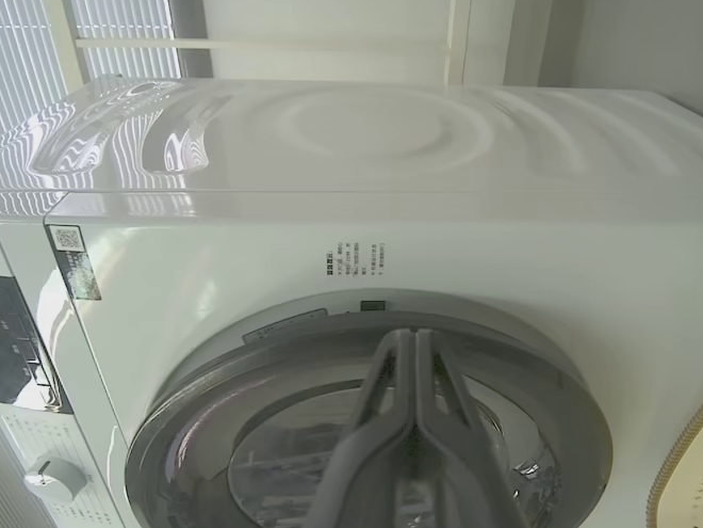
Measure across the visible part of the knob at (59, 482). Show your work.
True size ≈ 5.3 cm
Edge pixels: (31, 468), (78, 492)
Size in the image = sqrt((78 - 31)^2 + (492 - 468)^2) = 53 px
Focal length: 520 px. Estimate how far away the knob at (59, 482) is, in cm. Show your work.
Distance = focal length * true size / size in the image = 520 * 5.3 / 53 = 52.0 cm
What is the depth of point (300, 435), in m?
0.478
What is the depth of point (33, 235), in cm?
40.1
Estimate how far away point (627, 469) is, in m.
0.558
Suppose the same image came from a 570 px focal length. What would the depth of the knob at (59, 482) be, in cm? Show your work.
Distance = focal length * true size / size in the image = 570 * 5.3 / 53 = 57.0 cm
